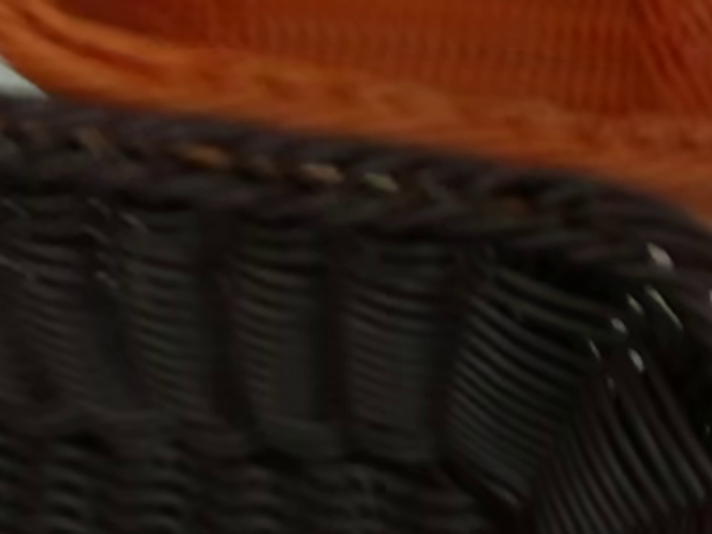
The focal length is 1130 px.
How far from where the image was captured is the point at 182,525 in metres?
0.261

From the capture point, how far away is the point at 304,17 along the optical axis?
318 mm

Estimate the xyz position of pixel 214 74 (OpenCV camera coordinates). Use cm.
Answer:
(-2.7, -3.7, 21.6)

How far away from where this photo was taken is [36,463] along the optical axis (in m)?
0.266

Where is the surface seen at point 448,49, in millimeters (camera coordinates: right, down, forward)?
(26, -61, 318)

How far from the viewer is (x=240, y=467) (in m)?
0.266

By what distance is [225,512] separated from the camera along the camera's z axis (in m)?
0.263

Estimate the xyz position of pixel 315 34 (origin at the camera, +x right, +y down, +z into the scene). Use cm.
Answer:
(-1.1, -6.5, 31.7)

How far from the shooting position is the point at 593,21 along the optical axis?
32.4cm

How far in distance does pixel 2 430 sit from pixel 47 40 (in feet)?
0.321

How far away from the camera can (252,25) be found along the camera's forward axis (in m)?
0.316

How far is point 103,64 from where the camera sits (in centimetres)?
21.7

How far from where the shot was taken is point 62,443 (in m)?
0.267
